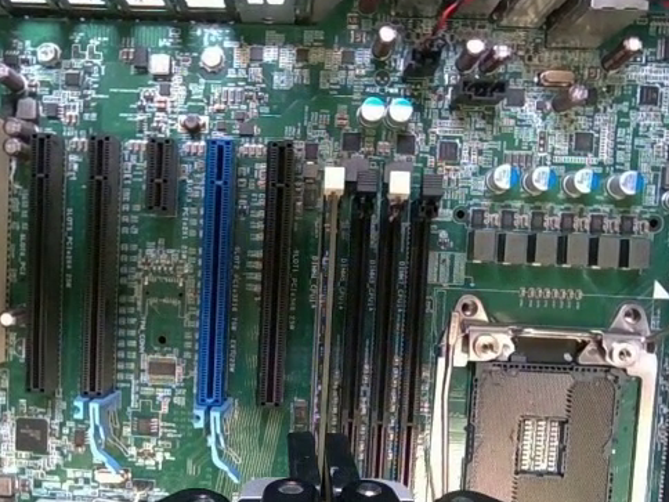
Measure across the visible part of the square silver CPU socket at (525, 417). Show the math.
Physical span ≈ 7.7 cm
Opposite edges: (433, 411), (652, 427)
Span in pixels = √((652 - 433)² + (427 - 411)²) = 220 px
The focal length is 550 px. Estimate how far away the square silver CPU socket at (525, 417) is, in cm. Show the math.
Distance from the camera = focal length · physical span / span in pixels = 550 · 7.7 / 220 = 19.2 cm
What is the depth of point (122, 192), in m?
0.193
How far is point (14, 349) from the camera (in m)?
0.196
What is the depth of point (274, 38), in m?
0.188
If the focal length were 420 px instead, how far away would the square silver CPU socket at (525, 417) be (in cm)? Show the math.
Distance from the camera = focal length · physical span / span in pixels = 420 · 7.7 / 220 = 14.7 cm
